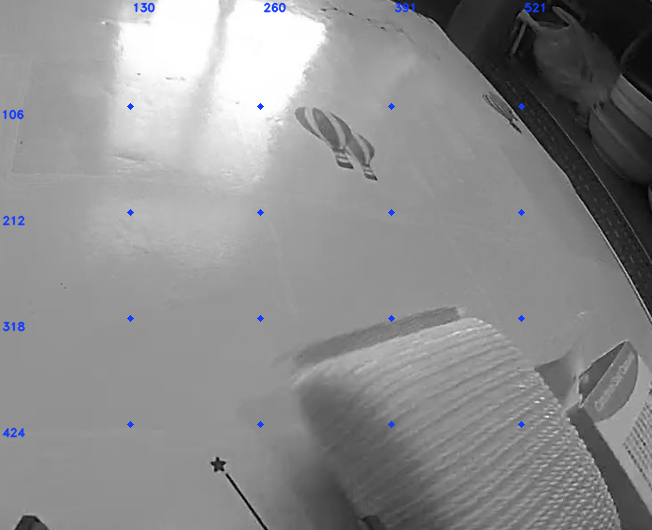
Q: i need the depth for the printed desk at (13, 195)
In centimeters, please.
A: Roughly 16.2 centimeters from the viewpoint.
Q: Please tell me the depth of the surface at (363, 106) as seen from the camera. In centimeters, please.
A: Maybe 30.6 centimeters.
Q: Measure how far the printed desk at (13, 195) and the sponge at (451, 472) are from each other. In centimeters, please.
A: 15.7 centimeters or so.
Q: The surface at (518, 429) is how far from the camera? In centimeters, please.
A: It's roughly 12.9 centimeters from the lens.
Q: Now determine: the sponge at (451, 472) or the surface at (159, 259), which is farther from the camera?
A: Looks like the surface at (159, 259).
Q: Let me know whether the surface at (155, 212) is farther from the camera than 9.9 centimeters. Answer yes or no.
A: yes
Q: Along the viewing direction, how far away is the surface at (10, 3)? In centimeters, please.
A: It's 25.6 centimeters away.
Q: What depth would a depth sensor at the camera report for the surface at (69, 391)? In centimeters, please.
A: 12.6 centimeters, roughly.
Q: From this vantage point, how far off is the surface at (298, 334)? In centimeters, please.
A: Somewhere near 17.2 centimeters.
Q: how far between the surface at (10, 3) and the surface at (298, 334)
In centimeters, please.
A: Somewhere around 25.8 centimeters.
